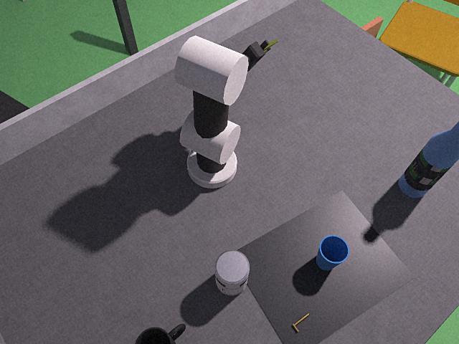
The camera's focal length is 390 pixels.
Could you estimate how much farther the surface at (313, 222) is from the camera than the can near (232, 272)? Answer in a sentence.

The camera's distance to the surface at (313, 222) is greater than its distance to the can near (232, 272) by 17.8 centimeters.

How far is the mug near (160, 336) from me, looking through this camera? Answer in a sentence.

The distance between the lens and the mug near (160, 336) is 84.9 centimeters.

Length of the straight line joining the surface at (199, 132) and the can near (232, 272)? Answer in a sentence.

Measured in 3D, the distance from the surface at (199, 132) to the can near (232, 272) is 32.0 centimeters.

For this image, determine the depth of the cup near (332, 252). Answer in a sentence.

The picture puts the cup near (332, 252) at a depth of 93.5 centimeters.

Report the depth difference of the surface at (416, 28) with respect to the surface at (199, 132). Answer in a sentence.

The surface at (416, 28) sits deeper in the scene than the surface at (199, 132), by 116.2 centimeters.

